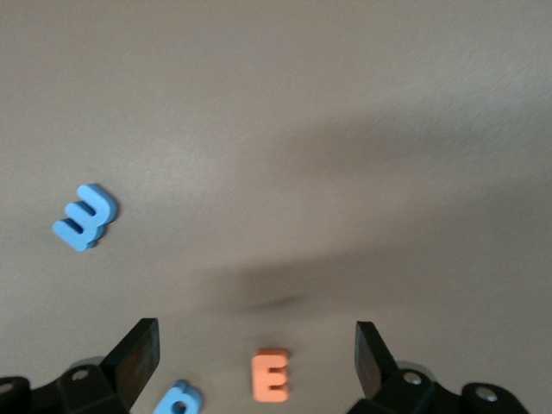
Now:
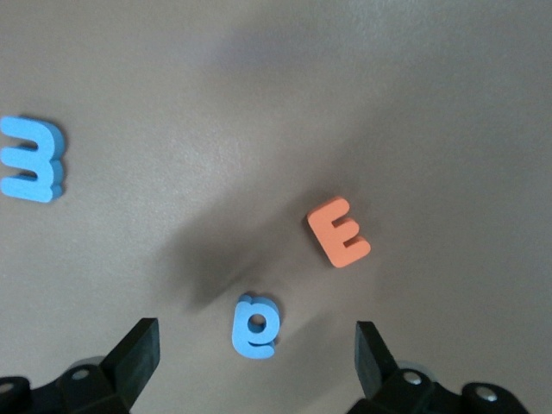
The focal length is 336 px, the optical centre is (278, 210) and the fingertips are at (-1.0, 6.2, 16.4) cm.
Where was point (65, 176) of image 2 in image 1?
[103, 236]
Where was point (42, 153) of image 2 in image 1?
[95, 219]
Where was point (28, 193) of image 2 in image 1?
[69, 238]
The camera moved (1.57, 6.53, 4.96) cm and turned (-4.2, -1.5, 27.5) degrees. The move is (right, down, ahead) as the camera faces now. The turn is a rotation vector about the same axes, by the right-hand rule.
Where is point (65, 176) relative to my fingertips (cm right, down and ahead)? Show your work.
Same point in image 1: (103, 236)
Lens distortion: small
Without the rotation = (103, 236) rotated by (4.2, 1.5, -27.5) degrees = (141, 286)
Parallax in y = 286 - 176 = 110 px
Pixels from centre = 286 - 210 = 76 px
Depth = (focal length × move down - pixels from centre × move ahead) / parallax = (336 × 6.53 - 76 × 4.96) / 110 = (2194.08 - 376.96) / 110 = 1817.12 / 110 = 16.5 cm
Right of the camera = (x - centre x) × depth / focal length = (65 - 278) × 16.5 / 336 = -10.5 cm
Down from the camera = (y - centre y) × depth / focal length = (176 - 210) × 16.5 / 336 = -1.7 cm
From the fingertips = (right, down, depth) - fingertips = (-10.5, -1.7, 16.5) - (-1.0, 6.2, 16.4) = (-9.5, -7.9, 0.1) cm
Between the fingers? no
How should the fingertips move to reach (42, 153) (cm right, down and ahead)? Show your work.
Same point in image 1: (95, 219)
Lens distortion: small
Without the rotation = (95, 219) rotated by (4.2, 1.5, -27.5) degrees = (126, 275)
Parallax in y = 275 - 153 = 122 px
Pixels from centre = 275 - 210 = 65 px
Depth = (focal length × move down - pixels from centre × move ahead) / parallax = (336 × 6.53 - 65 × 4.96) / 122 = (2194.08 - 322.4) / 122 = 1871.68 / 122 = 15.3 cm
Right of the camera ≈ -10.9 cm
Down from the camera ≈ -2.7 cm
From the fingertips = (right, down, depth) - fingertips = (-10.9, -2.7, 15.3) - (-1.0, 6.2, 16.4) = (-9.9, -8.9, -1.1) cm
Between the fingers? no
